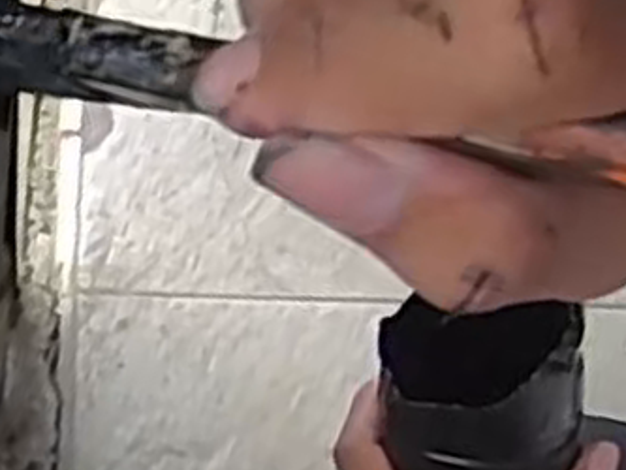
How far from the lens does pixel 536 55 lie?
137mm

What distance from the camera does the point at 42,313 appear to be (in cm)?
108.5

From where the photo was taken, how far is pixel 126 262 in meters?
1.137

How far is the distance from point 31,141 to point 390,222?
4.029 feet

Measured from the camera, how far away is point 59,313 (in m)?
1.091

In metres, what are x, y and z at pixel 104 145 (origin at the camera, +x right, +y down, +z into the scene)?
(-0.190, -0.081, 1.205)

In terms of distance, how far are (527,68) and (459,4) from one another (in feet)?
0.034

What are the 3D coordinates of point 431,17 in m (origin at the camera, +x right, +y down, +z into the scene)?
(0.013, -0.023, 0.144)

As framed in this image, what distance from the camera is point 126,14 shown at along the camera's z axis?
1.337m

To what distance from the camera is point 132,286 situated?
1.119 m

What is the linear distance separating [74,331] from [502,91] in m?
0.967

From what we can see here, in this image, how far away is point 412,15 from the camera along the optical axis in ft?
0.479

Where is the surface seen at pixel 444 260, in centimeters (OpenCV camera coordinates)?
(1.7, 0.3, 17.4)

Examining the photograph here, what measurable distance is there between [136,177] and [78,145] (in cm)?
6.7

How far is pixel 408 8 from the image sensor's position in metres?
0.146

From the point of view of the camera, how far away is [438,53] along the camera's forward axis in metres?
0.144
